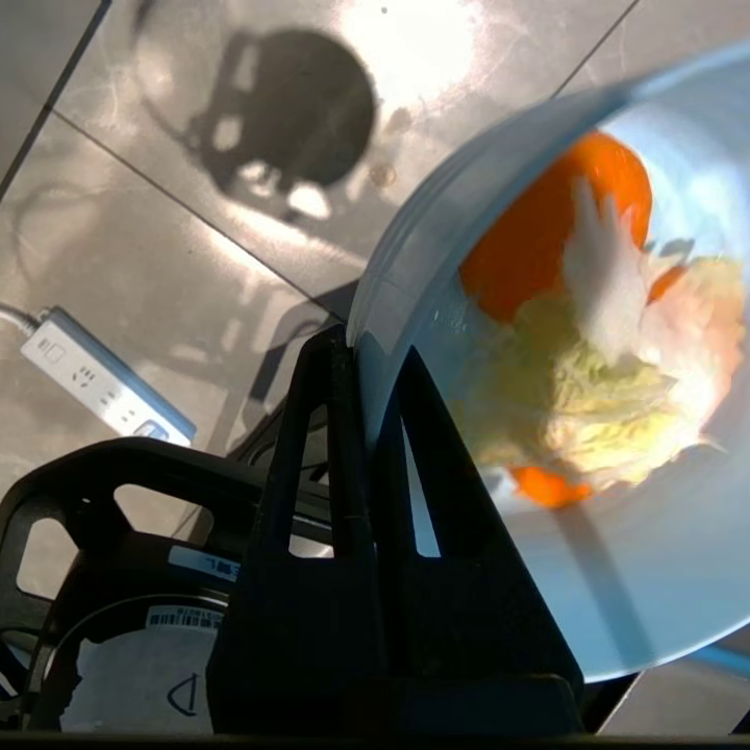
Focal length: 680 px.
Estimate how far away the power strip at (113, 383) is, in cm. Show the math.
Real size ≈ 6.3 cm
Opposite edges: (91, 409), (128, 367)
Size in the image = √((128 - 91)² + (409 - 367)²) = 56 px
Distance = focal length · real size / size in the image = 680 · 6.3 / 56 = 76.5 cm
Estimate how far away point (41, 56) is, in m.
0.516
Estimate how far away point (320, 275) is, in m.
0.709
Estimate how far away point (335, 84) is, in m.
0.624
